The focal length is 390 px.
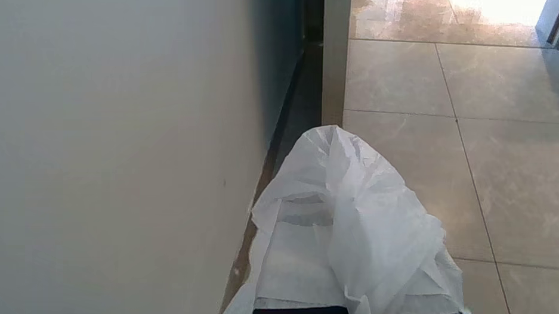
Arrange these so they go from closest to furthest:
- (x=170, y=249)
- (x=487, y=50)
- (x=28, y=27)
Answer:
(x=28, y=27)
(x=170, y=249)
(x=487, y=50)

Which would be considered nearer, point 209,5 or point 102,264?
point 102,264

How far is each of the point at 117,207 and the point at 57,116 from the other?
12.6 cm

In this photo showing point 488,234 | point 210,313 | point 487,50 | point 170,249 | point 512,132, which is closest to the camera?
point 170,249

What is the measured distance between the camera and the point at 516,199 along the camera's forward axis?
106.1 cm

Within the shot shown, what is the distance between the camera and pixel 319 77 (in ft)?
5.239

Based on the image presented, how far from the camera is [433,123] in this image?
1.341 meters

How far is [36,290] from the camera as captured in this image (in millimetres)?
301

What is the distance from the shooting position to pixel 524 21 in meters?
1.977

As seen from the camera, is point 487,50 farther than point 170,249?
Yes

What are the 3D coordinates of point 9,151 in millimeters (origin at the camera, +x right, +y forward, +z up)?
(-181, 266, 4)

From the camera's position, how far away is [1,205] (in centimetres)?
26.3

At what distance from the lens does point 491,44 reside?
1780 mm

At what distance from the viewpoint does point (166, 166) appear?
1.660ft

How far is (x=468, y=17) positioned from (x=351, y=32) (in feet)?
2.164

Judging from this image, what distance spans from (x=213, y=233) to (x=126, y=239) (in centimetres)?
30.7

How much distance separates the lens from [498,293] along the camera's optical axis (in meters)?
0.853

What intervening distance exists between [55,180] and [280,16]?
1.008 meters

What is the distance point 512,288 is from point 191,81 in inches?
32.57

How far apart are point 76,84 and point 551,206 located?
1175mm

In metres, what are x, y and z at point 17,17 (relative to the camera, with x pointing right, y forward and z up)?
(-0.173, 0.262, 0.092)

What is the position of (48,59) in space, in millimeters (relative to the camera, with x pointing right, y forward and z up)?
(-171, 292, 72)

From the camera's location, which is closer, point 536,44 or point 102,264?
point 102,264
